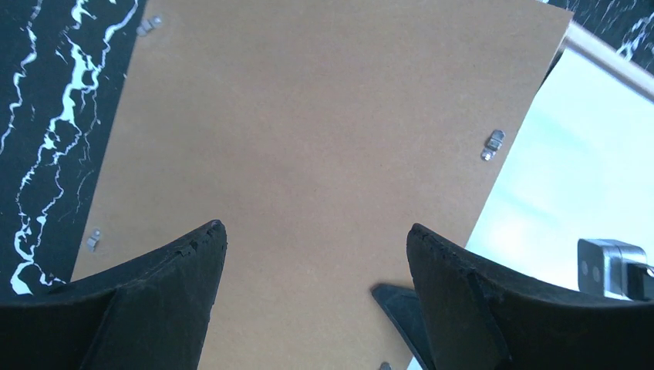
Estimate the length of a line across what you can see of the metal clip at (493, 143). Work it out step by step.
True size ~ 2.3 cm
Edges: (485, 161), (500, 130)
Apparent size = sqrt((500 - 485)**2 + (161 - 130)**2) = 34 px
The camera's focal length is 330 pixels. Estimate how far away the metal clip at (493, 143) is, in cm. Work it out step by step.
Depth = focal length * true size / apparent size = 330 * 2.3 / 34 = 22.3 cm
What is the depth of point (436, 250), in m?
0.113
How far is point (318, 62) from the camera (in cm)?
27.4
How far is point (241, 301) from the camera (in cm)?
29.6
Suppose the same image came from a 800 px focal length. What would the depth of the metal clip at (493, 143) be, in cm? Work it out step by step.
Depth = focal length * true size / apparent size = 800 * 2.3 / 34 = 54.1 cm
